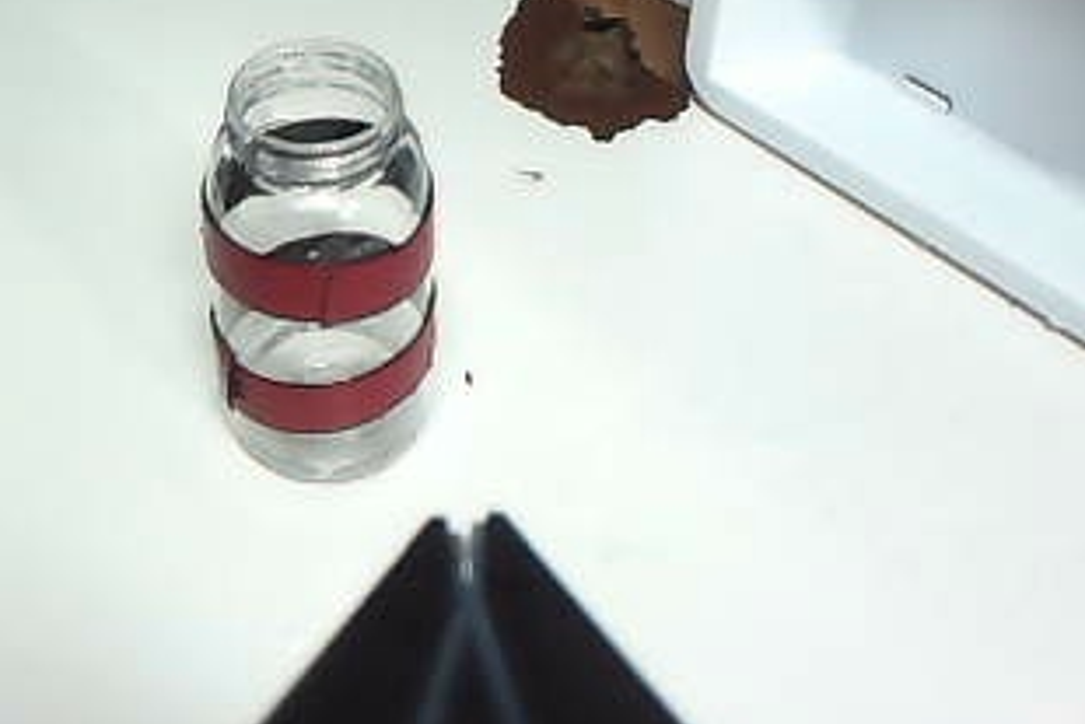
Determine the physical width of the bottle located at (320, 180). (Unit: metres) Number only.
0.058
